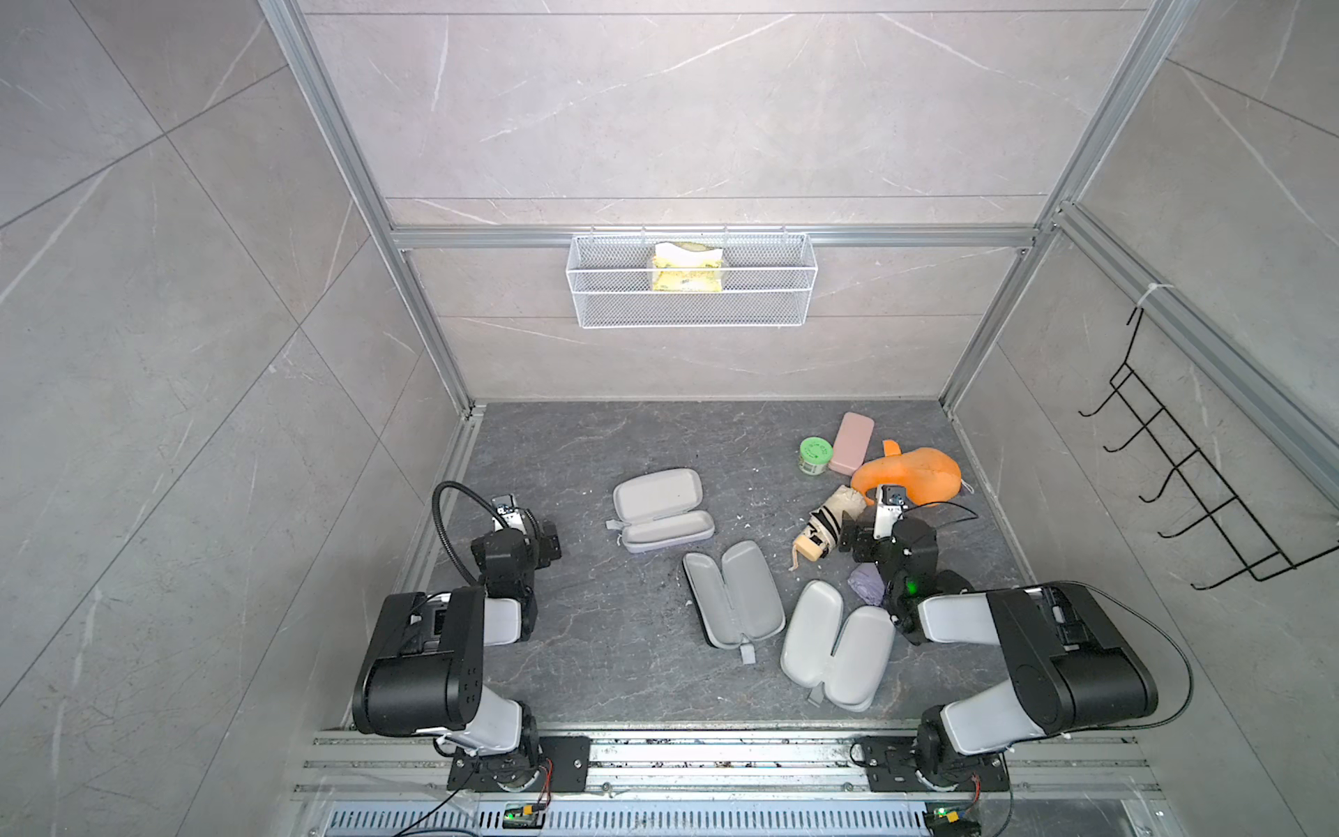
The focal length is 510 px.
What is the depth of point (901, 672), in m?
0.839
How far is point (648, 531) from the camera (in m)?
0.994
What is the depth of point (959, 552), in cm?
97.8
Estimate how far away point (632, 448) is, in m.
1.147
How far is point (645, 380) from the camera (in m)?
1.229
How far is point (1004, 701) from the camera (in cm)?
54.0
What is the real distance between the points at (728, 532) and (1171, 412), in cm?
70.1
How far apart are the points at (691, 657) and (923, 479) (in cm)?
56.7
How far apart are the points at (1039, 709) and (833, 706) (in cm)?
38.3
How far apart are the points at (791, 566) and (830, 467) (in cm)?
25.6
